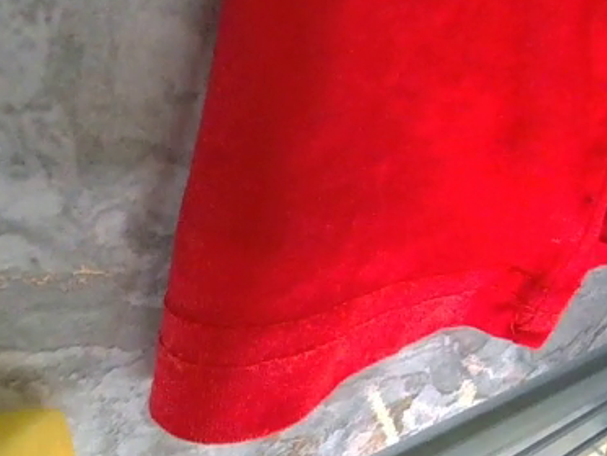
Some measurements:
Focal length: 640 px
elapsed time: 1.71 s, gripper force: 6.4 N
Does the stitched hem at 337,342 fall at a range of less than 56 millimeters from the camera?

no

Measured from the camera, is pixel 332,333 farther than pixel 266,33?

yes

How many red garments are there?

One

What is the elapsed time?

The elapsed time is 1.71 s.

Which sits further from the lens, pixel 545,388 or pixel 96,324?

Pixel 545,388 is farther.

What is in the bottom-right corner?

A grey ridged bar or rail

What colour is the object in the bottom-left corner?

Yellow

